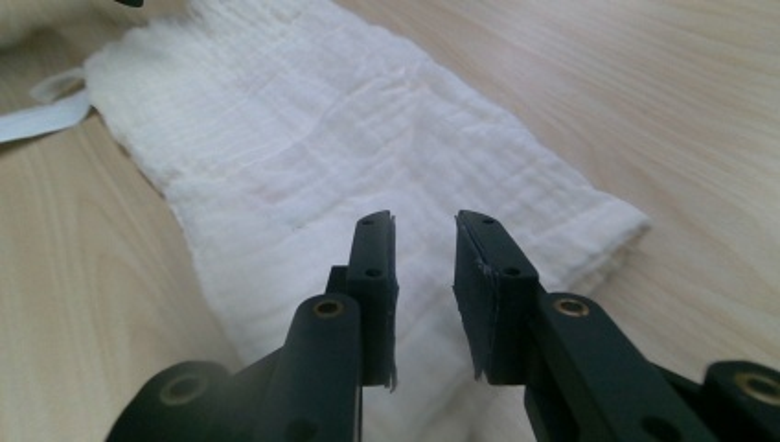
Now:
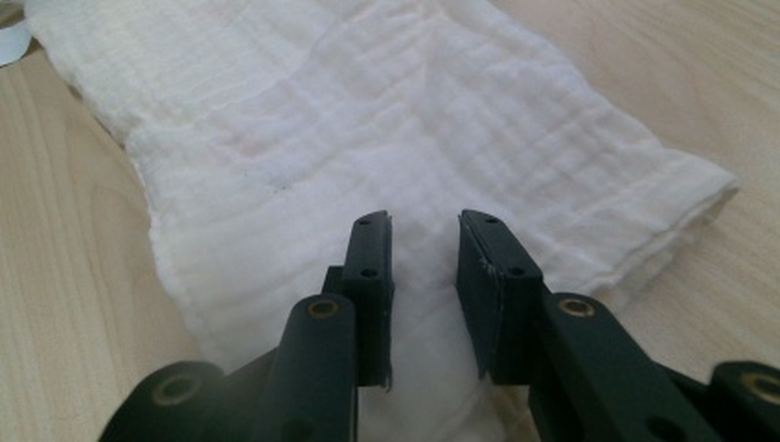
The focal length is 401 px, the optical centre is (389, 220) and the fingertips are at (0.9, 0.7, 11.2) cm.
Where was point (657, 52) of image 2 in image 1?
[566, 132]
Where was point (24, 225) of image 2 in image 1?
[38, 290]
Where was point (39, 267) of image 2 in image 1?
[50, 327]
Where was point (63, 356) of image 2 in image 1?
[68, 405]
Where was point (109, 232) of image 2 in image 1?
[112, 295]
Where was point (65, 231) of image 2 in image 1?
[74, 294]
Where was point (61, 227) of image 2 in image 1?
[71, 291]
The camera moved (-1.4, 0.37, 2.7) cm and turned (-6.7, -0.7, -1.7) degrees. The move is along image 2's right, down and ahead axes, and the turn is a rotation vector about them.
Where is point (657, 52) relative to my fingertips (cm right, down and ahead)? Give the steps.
Match in image 1: (566, 132)
Lens distortion: small
Without the rotation = (566, 132) rotated by (6.7, 0.7, 1.7) degrees = (581, 86)
Parallax in x = 581 − 657 = -76 px
Pixels from centre = 581 − 389 = 192 px
Depth = (focal length × move right − pixels from centre × move ahead) ÷ parallax = (401 × (-1.4) − 192 × 2.7) ÷ (-76) = (-561.4 − 518.4) ÷ (-76) = -1079.8 ÷ (-76) = 14.2 cm
Right of the camera = (x − centre x) × depth ÷ focal length = (657 − 389) × 14.2 ÷ 401 = 9.5 cm
Down from the camera = (y − centre y) × depth ÷ focal length = (52 − 220) × 14.2 ÷ 401 = -5.9 cm
Offset = (right, down, depth) − fingertips = (9.5, -5.9, 14.2) − (0.9, 0.7, 11.2) = (8.6, -6.6, 3.0) cm
If I closed now, would that point be between the fingertips? no
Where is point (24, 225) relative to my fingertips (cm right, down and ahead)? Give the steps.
Match in image 1: (38, 290)
Lens distortion: small
Without the rotation = (38, 290) rotated by (6.7, 0.7, 1.7) degrees = (49, 232)
Parallax in x = 49 − 24 = 25 px
Pixels from centre = 49 − 389 = -340 px
Depth = (focal length × move right − pixels from centre × move ahead) ÷ parallax = (401 × (-1.4) − (-340) × 2.7) ÷ 25 = (-561.4 − (-918)) ÷ 25 = 356.6 ÷ 25 = 14.3 cm
Right of the camera = (x − centre x) × depth ÷ focal length = (24 − 389) × 14.3 ÷ 401 = -13.0 cm
Down from the camera = (y − centre y) × depth ÷ focal length = (225 − 220) × 14.3 ÷ 401 = 0.2 cm
Offset = (right, down, depth) − fingertips = (-13.0, 0.2, 14.3) − (0.9, 0.7, 11.2) = (-13.9, -0.5, 3.1) cm
If I closed now, would that point be between the fingertips? no
